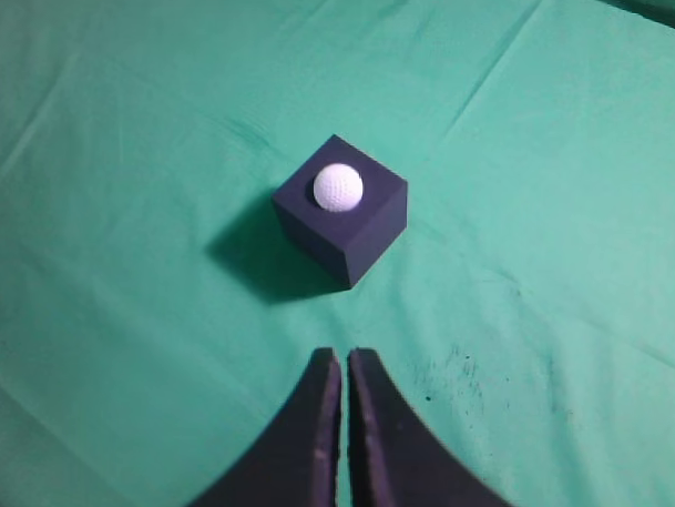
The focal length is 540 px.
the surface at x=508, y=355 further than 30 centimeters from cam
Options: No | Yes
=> Yes
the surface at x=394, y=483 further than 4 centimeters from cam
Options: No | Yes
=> Yes
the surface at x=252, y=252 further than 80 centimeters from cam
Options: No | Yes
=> No
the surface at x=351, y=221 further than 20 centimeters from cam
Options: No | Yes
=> Yes
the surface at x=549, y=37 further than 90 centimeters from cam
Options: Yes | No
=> No
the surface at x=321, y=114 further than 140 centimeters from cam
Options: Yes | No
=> No
